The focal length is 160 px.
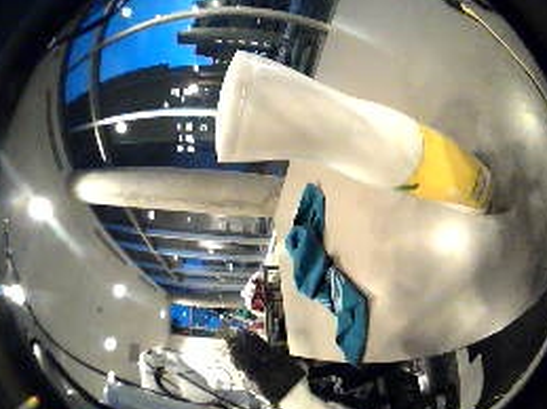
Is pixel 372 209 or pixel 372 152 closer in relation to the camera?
pixel 372 152

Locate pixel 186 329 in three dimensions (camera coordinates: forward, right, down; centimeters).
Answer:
(458.0, -342.2, 467.7)

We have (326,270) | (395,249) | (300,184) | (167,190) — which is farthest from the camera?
(167,190)

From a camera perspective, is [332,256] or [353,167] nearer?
[353,167]

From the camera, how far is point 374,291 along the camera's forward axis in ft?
0.761

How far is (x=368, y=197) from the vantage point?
290 mm

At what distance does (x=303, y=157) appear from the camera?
0.240 ft

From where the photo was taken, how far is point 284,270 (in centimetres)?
90.1

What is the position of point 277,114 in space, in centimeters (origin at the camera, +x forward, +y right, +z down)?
(5.5, 0.1, -3.3)

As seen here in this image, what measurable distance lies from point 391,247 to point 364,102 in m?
0.245

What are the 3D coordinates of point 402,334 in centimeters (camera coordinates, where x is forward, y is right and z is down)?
(14.6, 19.3, 19.8)

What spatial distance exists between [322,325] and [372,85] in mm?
664

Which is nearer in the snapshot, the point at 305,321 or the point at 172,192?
the point at 305,321

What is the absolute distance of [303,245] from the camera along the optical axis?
44.1 cm

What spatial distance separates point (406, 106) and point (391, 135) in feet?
0.829

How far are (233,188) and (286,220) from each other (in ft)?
3.917

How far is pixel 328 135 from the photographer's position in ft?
0.203

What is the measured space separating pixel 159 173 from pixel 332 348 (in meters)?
2.321

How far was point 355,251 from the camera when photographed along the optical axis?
30.9cm

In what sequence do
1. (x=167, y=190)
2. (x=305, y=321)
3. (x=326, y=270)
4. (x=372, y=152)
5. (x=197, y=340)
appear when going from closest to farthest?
(x=372, y=152)
(x=326, y=270)
(x=305, y=321)
(x=167, y=190)
(x=197, y=340)

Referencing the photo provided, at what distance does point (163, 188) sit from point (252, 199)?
1.129 metres

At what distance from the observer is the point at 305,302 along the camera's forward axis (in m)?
0.543

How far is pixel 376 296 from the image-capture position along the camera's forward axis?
0.738 ft
